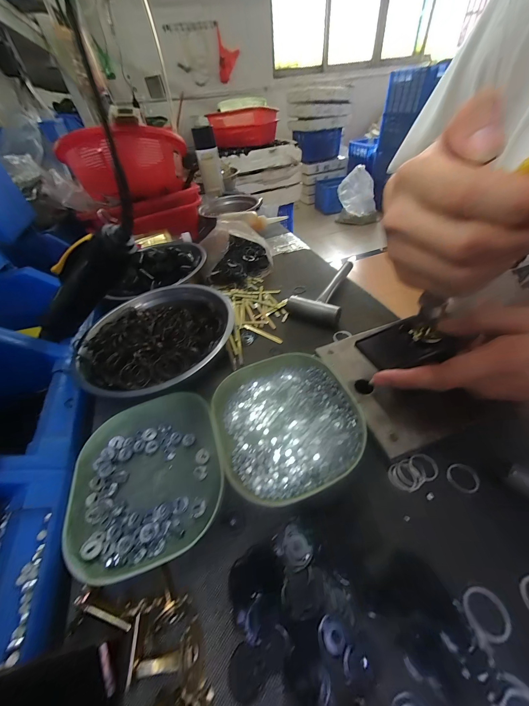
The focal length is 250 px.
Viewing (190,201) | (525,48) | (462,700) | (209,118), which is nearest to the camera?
(462,700)

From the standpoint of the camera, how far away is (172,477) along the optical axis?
0.25m

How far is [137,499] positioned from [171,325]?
8.27 inches

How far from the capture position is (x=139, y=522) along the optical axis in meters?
0.22

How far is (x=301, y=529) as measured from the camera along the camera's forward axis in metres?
0.20

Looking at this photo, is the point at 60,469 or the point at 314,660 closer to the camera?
the point at 314,660

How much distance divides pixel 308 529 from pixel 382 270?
7.311ft

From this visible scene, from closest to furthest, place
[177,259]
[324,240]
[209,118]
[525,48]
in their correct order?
[525,48] → [177,259] → [209,118] → [324,240]

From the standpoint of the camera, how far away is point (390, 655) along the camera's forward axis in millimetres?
158

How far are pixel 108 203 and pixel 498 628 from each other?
77.5 centimetres

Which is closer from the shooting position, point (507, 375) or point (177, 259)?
point (507, 375)

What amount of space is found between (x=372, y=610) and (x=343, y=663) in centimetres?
3.5

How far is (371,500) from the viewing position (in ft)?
0.70

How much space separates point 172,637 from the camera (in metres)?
0.17

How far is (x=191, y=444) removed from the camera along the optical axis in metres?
0.26

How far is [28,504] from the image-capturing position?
19.3 cm

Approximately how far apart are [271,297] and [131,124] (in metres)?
0.40

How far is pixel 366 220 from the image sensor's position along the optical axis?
2.38 m

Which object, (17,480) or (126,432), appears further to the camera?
(126,432)

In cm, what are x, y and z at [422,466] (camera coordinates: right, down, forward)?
(14.6, 10.4, 22.8)

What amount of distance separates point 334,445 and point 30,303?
0.48 meters

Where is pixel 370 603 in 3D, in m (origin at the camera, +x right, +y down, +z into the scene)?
(0.074, 0.176, 0.174)

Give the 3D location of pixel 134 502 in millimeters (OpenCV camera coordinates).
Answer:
(-123, 141, 233)
